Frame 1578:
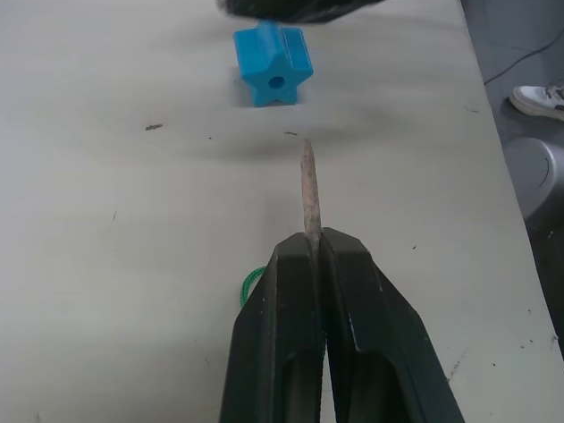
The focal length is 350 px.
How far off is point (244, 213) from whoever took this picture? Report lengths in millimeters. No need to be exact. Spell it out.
One hundred thirty millimetres.
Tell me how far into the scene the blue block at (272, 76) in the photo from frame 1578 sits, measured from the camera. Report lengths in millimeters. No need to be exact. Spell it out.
One hundred fifty millimetres.
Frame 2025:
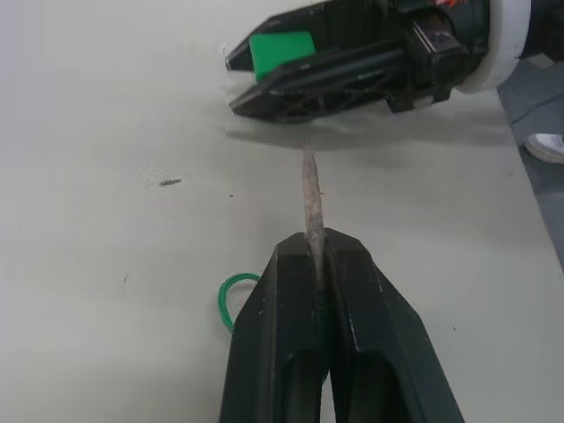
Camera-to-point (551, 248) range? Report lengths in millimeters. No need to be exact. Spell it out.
One hundred forty-five millimetres.
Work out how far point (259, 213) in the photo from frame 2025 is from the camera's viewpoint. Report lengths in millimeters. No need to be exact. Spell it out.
One hundred forty-two millimetres.
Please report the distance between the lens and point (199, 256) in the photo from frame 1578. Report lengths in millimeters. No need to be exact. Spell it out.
One hundred twenty-one millimetres.
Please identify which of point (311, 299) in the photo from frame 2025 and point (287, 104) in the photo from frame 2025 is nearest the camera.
Point (311, 299) in the photo from frame 2025.
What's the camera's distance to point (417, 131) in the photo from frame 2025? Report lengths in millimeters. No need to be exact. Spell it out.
One hundred seventy-eight millimetres.
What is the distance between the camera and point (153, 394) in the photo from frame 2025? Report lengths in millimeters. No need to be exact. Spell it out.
One hundred two millimetres.
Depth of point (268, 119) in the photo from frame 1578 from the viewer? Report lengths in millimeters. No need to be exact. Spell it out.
One hundred fifty-four millimetres.
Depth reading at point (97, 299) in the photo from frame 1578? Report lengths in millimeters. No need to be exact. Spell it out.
One hundred eleven millimetres.
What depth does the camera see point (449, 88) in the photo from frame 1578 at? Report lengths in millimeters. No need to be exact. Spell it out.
One hundred seventy-seven millimetres.
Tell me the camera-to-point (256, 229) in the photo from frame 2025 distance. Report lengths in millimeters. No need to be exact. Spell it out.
One hundred thirty-seven millimetres.
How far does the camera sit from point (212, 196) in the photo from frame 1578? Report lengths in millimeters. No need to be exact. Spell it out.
One hundred thirty-three millimetres.
